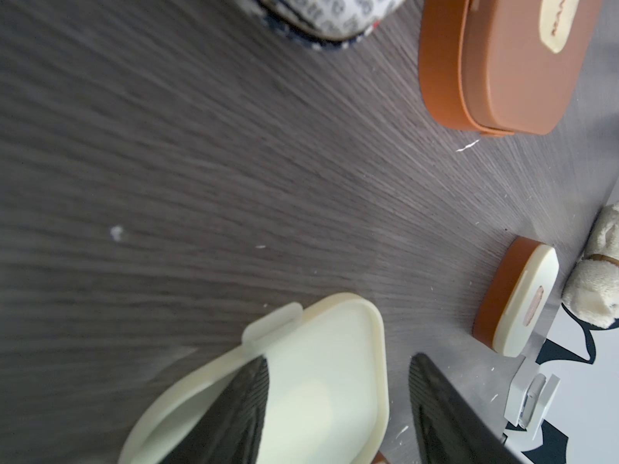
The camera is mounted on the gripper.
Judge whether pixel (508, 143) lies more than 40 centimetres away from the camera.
no

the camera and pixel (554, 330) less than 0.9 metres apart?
yes

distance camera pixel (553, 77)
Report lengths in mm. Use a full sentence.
Looking through the camera, pixel (553, 77) is about 112 millimetres away.

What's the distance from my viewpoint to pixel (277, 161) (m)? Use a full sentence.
The distance from the camera to pixel (277, 161) is 0.081 metres.

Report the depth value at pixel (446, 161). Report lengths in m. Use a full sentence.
From the lens, pixel (446, 161) is about 0.131 metres away.

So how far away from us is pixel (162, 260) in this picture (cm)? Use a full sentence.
Pixel (162, 260) appears at a camera distance of 7.3 centimetres.

